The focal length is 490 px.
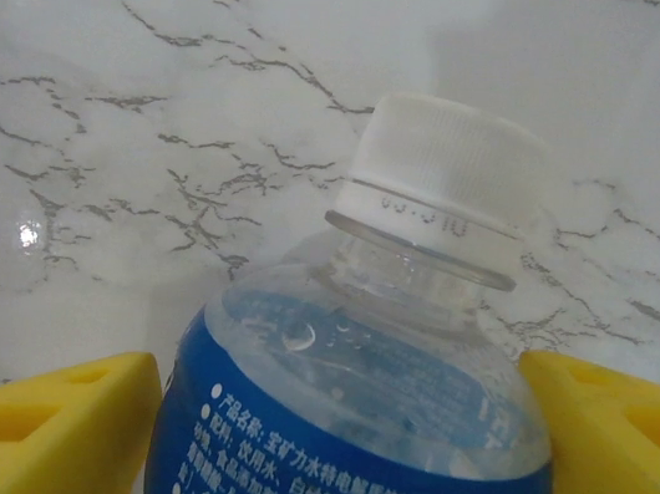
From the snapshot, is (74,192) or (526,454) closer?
(526,454)

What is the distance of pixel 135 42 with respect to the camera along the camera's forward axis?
10.1 centimetres

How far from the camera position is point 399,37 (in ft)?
0.349

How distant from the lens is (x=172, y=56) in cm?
10.2

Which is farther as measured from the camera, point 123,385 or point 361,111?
point 361,111

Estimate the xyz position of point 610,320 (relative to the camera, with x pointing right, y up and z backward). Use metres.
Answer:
(0.071, -0.018, -0.123)

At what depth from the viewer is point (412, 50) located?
0.351 ft

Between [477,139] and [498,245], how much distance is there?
1.9 centimetres

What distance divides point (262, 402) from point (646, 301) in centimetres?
10.6

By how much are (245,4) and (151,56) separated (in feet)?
0.076

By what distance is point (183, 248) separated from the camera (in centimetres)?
10.9

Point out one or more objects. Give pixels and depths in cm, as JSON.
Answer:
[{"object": "white-capped bottle", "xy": [367, 340], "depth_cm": 7.6}]

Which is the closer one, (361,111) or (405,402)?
(405,402)

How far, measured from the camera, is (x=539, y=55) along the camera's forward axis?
0.362 feet

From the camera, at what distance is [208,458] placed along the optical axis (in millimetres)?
67

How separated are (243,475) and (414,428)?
0.92 inches

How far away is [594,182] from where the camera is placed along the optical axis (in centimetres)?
11.7

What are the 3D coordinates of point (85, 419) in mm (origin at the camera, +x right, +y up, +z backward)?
(-34, -24, -69)
